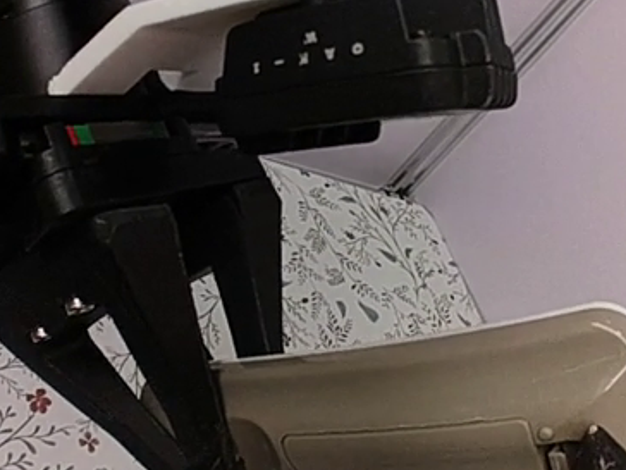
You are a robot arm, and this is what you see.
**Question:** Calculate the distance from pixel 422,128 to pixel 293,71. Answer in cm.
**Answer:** 80.1 centimeters

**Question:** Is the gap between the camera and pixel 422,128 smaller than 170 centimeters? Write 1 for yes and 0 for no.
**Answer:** 1

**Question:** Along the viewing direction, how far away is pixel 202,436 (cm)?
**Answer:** 13.0 centimeters

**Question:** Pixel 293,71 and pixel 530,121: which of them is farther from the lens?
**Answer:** Pixel 530,121

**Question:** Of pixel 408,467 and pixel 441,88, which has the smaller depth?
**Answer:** Pixel 441,88

